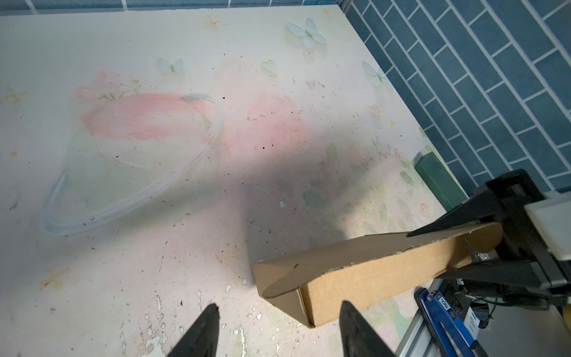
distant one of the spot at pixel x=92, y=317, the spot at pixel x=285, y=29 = the spot at pixel x=285, y=29
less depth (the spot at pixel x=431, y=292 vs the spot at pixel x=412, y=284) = the spot at pixel x=412, y=284
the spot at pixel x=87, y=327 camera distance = 0.21 m
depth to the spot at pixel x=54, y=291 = 0.21 m
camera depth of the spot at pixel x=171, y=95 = 0.33 m
